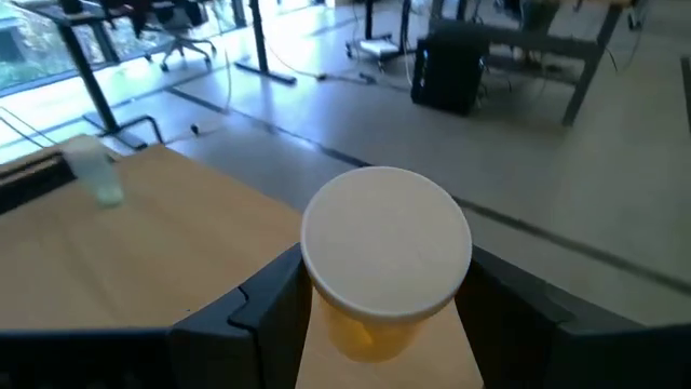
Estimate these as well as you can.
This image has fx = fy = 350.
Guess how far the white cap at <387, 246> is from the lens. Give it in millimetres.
89 millimeters
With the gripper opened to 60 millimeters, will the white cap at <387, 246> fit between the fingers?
yes
